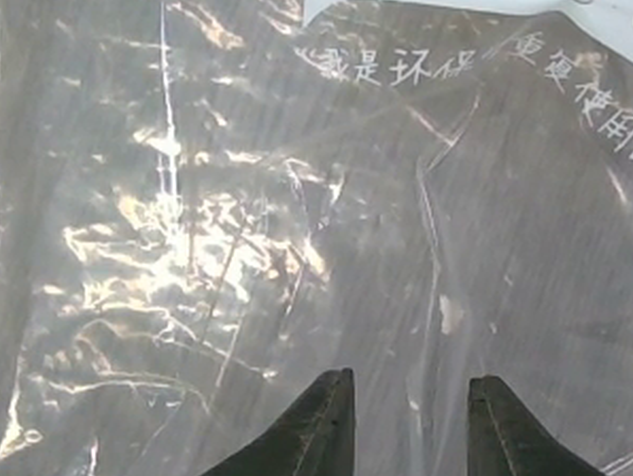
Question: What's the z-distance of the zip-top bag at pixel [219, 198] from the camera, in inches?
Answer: That's 9.2 inches.

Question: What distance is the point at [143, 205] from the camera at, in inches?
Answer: About 9.2 inches from the camera.

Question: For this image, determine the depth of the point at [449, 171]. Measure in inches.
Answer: Close to 9.1 inches.

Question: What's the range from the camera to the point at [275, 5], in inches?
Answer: Around 9.3 inches.

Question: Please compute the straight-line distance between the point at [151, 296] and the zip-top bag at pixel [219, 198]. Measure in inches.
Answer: About 1.3 inches, straight-line.

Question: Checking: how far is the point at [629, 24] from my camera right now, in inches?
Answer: Maybe 6.8 inches.

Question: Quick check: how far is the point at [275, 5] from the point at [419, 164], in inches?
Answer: About 2.3 inches, straight-line.

